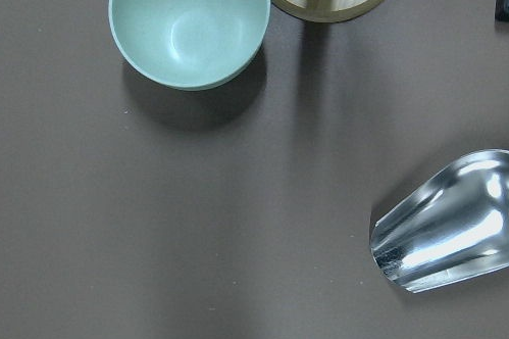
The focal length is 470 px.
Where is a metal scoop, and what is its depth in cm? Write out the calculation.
Location: (481, 215)
Endpoints: (468, 154), (502, 267)
Size in the image = √((502 - 468)² + (267 - 154)²) = 118 px
Actual size ≈ 9.7 cm
Distance from the camera = focal length × actual size / size in the image = 470 × 9.7 / 118 = 38.6 cm
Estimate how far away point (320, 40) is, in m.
0.439
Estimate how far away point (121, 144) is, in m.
0.443
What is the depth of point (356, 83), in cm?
43.6
